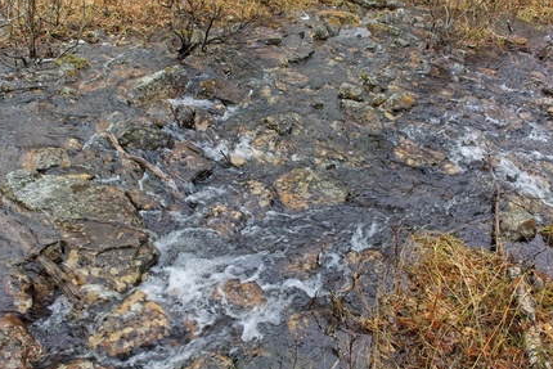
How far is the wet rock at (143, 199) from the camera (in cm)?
421.1
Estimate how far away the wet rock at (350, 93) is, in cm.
619.5
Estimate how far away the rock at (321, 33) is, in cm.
788.7
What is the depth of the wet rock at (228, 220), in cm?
419.1
